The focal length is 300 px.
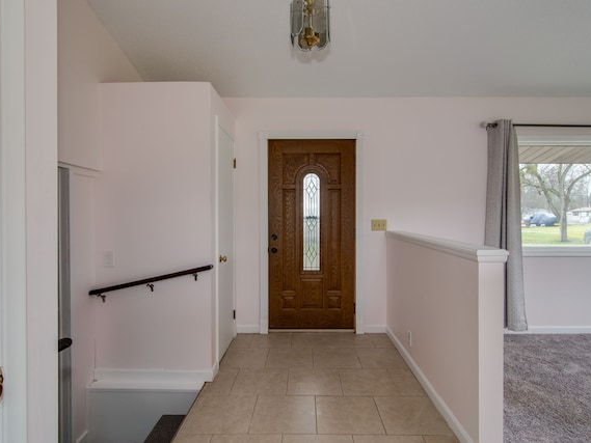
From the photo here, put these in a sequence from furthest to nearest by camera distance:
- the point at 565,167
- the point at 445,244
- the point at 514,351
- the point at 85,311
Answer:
1. the point at 565,167
2. the point at 514,351
3. the point at 85,311
4. the point at 445,244

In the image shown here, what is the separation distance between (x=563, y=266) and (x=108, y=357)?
451 centimetres

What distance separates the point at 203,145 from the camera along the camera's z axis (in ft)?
7.69

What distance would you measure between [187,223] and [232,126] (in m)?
1.21

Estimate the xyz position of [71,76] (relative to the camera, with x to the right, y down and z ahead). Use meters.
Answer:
(-1.52, -0.99, 2.05)

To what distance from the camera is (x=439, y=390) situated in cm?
193

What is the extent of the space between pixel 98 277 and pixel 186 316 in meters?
0.77

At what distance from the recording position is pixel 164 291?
238 cm

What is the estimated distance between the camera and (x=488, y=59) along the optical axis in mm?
2602

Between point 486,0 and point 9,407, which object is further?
point 486,0

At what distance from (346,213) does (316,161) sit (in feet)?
2.14

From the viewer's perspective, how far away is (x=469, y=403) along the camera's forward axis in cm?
157

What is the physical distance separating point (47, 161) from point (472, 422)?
2.19 m

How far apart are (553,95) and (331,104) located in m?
2.35

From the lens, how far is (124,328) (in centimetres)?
240

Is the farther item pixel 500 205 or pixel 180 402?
pixel 500 205

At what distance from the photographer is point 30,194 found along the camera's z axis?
0.83 meters

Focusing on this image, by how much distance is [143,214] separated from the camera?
93.6 inches

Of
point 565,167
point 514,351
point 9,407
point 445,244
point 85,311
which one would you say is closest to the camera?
point 9,407

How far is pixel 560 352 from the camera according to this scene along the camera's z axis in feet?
8.83

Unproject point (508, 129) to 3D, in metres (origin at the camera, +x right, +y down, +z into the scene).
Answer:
(2.20, -0.95, 2.99)

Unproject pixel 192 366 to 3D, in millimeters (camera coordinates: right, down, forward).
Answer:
(-812, 1154, 2363)
